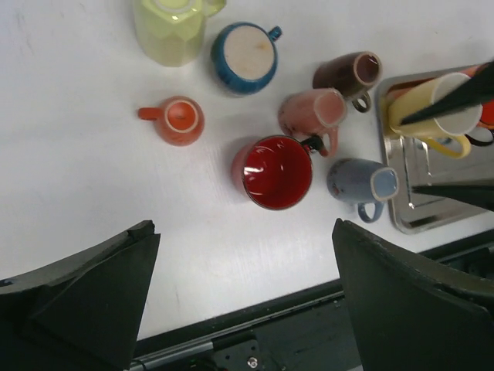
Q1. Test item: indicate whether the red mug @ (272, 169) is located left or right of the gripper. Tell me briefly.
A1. Right, that's it.

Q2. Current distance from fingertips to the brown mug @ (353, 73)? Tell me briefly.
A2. Approximately 30.0 centimetres.

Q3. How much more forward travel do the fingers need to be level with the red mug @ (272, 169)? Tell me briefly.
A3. Approximately 21.6 centimetres.

